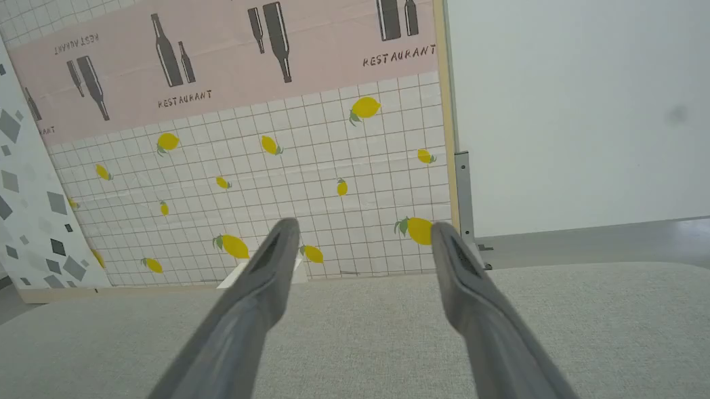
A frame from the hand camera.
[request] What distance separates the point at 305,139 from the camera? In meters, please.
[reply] approximately 0.886 meters
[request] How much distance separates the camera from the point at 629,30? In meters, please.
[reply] approximately 0.773 meters
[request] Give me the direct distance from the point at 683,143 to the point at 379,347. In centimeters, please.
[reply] approximately 105.3 centimeters
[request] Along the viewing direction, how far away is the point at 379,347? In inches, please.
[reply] approximately 12.8 inches
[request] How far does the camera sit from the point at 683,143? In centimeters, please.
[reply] approximately 86.4 centimeters
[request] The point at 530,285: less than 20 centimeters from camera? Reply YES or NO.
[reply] NO
